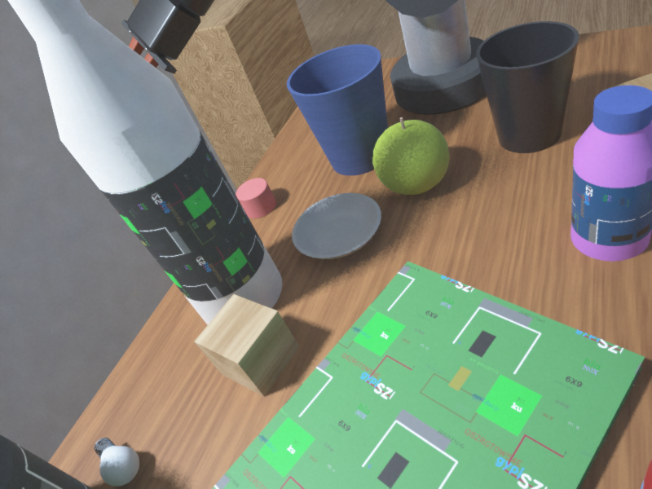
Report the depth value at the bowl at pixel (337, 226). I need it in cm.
44.7 cm
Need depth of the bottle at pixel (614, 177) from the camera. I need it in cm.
29.1 cm
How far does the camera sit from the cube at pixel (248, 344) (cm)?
32.7 cm
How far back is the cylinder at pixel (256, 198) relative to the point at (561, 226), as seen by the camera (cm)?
11.1 cm
